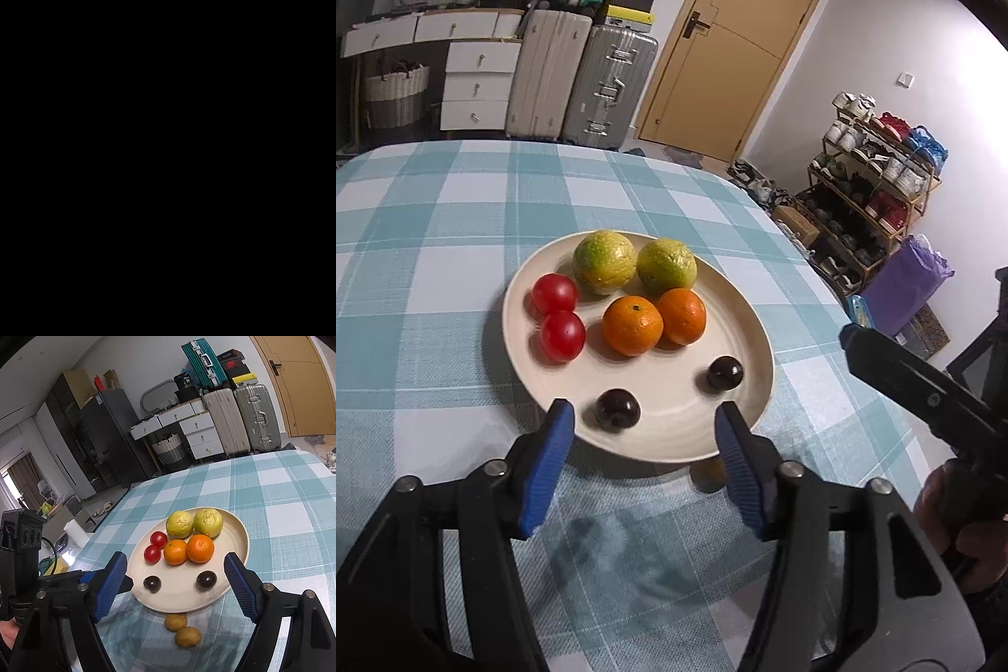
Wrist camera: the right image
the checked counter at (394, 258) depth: 7.1 inches
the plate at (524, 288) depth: 7.8 inches
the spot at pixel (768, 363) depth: 9.3 inches
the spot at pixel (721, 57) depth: 60.5 inches
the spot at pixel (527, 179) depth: 12.5 inches
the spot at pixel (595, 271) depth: 8.2 inches
